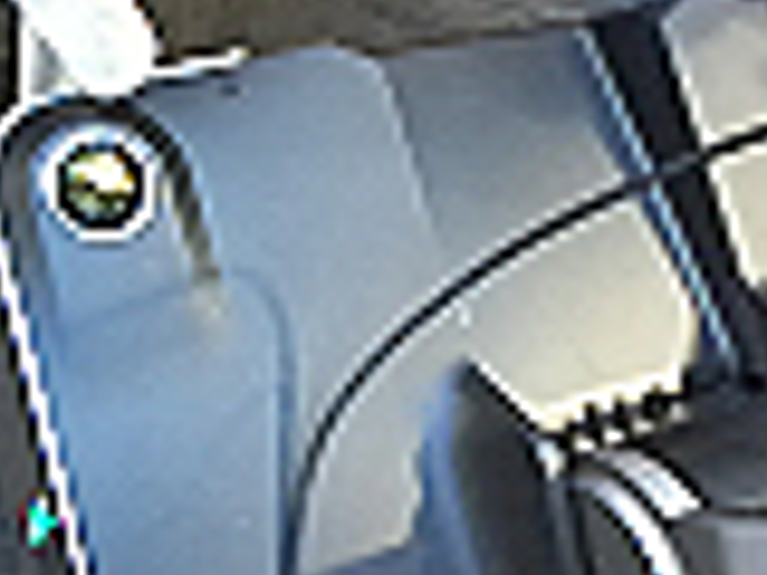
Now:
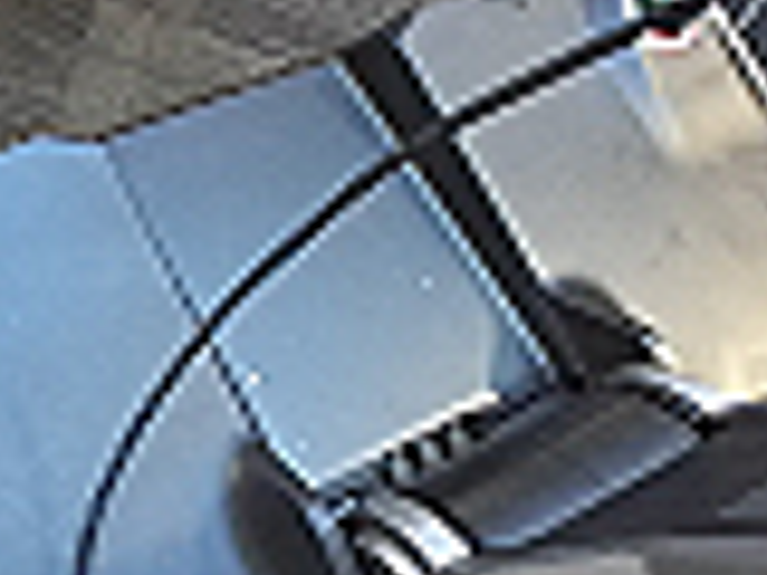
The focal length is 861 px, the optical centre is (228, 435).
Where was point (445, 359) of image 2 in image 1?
[640, 332]
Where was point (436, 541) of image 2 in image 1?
[666, 492]
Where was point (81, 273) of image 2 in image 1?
[348, 181]
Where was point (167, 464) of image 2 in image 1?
[397, 377]
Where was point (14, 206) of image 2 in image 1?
[298, 103]
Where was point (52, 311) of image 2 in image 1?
[318, 212]
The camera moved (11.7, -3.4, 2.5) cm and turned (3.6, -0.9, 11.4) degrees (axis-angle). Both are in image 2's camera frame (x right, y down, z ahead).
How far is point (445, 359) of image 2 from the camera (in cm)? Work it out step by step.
Match in image 1: (640, 332)
Lens distortion: small
Without the rotation = (640, 332) rotated by (-3.6, 0.9, -11.4) degrees = (630, 305)
Shift in x = 630 - 445 = 185 px
Pixels from centre = 630 - 228 = 402 px
Depth = (focal length * move right - pixels from centre * move ahead) / shift = (861 * 11.7 - 402 * 2.5) / 185 = (10073.7 - 1005) / 185 = 9068.7 / 185 = 49.0 cm
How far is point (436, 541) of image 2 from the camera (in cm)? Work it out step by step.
Match in image 1: (666, 492)
Lens distortion: small
Without the rotation = (666, 492) rotated by (-3.6, 0.9, -11.4) degrees = (692, 457)
Shift in x = 692 - 436 = 256 px
Pixels from centre = 692 - 228 = 464 px
Depth = (focal length * move right - pixels from centre * move ahead) / shift = (861 * 11.7 - 464 * 2.5) / 256 = (10073.7 - 1160) / 256 = 8913.7 / 256 = 34.8 cm
